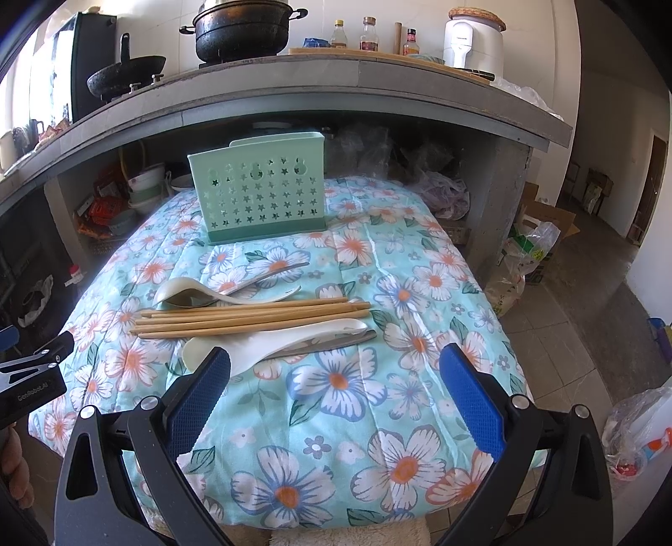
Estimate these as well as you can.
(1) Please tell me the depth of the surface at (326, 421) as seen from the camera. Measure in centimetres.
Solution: About 16.6 centimetres from the camera.
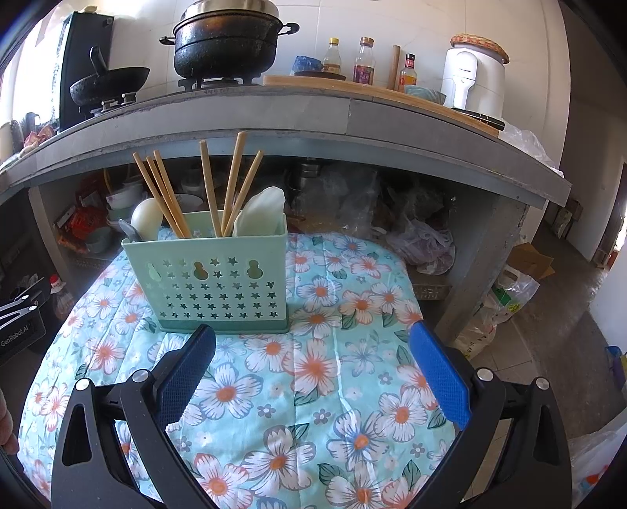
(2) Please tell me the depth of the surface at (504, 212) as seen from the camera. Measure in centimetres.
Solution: About 42.4 centimetres from the camera.
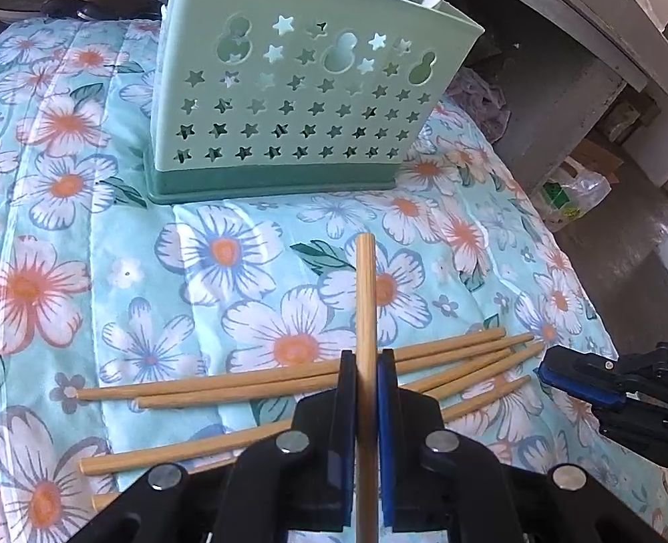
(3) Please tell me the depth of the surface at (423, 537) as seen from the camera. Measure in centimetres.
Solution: About 15.1 centimetres from the camera.
